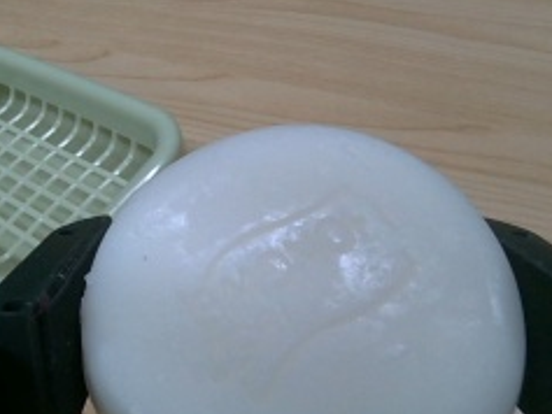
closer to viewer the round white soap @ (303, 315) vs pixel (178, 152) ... the round white soap @ (303, 315)
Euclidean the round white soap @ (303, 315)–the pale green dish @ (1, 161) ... 167 millimetres
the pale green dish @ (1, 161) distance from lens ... 188 millimetres
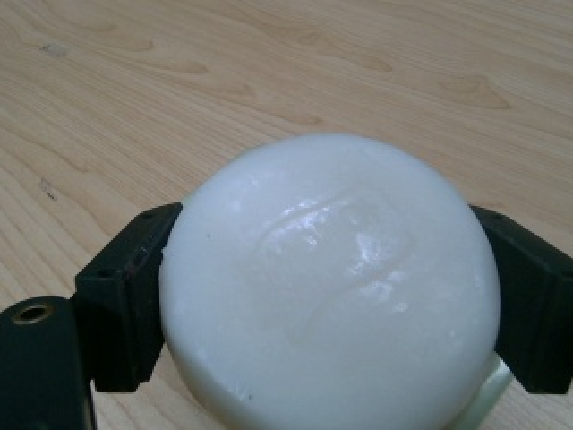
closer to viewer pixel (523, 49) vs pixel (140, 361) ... pixel (140, 361)
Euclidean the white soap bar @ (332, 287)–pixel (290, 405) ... 20 millimetres
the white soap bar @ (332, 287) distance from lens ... 67 millimetres
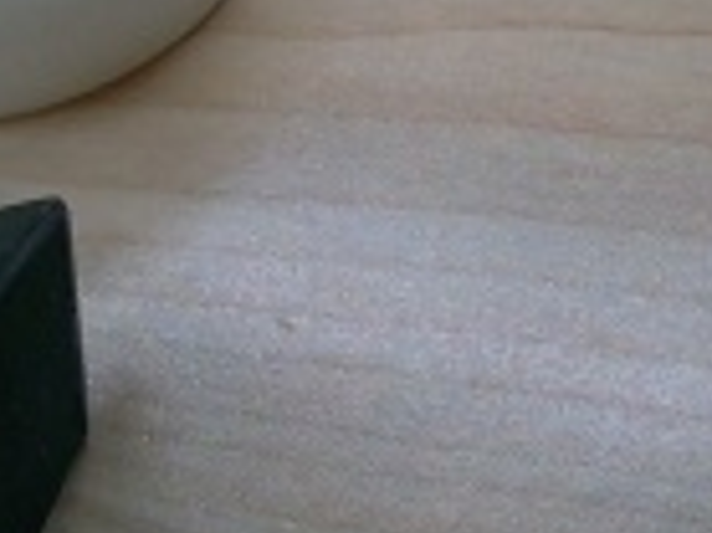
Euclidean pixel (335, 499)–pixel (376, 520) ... 4 millimetres
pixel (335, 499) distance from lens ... 103 millimetres
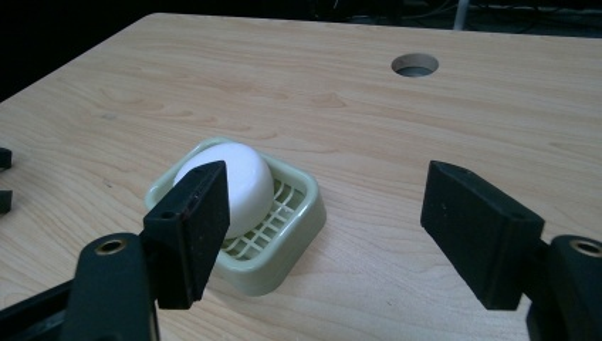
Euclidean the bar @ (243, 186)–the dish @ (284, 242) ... 43 millimetres
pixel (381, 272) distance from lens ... 196 millimetres
